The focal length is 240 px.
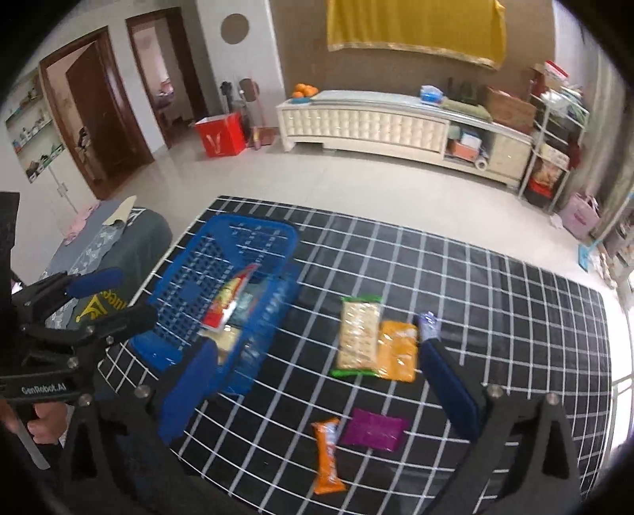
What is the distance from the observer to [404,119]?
120.6 cm

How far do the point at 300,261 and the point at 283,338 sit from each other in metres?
0.16

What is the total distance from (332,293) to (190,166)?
212.8 cm

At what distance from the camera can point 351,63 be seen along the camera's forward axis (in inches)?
49.61

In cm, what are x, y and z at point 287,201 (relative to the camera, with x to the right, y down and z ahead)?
(-17.0, -38.2, 132.5)

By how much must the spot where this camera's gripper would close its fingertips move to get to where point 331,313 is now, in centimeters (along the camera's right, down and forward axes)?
(2.0, 3.6, 26.5)

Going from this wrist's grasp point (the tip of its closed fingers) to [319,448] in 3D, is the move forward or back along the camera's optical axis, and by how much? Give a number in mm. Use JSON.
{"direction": "forward", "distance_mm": 120}

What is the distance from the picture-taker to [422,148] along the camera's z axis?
4.313ft

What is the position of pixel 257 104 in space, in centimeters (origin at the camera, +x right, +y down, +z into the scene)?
(-52.5, -143.8, 171.5)

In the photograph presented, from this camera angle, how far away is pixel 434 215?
1140mm

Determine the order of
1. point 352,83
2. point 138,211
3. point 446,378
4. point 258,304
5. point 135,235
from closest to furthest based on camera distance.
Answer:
point 446,378 < point 258,304 < point 135,235 < point 138,211 < point 352,83

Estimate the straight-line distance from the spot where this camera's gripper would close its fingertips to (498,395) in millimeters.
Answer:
94

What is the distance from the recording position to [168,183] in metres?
1.76

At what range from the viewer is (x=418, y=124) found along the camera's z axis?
1199 millimetres

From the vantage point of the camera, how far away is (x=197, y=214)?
4.543 feet

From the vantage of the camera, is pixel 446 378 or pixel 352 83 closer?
pixel 446 378

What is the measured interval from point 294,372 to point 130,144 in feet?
10.72

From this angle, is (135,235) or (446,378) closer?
(446,378)

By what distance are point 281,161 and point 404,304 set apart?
60.60 inches

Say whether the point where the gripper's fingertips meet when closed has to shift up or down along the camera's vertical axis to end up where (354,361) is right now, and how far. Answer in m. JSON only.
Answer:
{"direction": "down", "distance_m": 0.096}

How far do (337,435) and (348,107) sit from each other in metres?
1.60

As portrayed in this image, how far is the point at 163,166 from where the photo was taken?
6.657 ft

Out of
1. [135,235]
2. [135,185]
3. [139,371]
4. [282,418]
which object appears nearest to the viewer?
[282,418]

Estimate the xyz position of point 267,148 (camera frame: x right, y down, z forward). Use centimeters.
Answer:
(-41.3, -98.9, 178.9)

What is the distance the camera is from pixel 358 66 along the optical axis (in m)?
1.26

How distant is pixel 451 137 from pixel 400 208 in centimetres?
66.3

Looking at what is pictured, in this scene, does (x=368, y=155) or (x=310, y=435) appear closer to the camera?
(x=310, y=435)
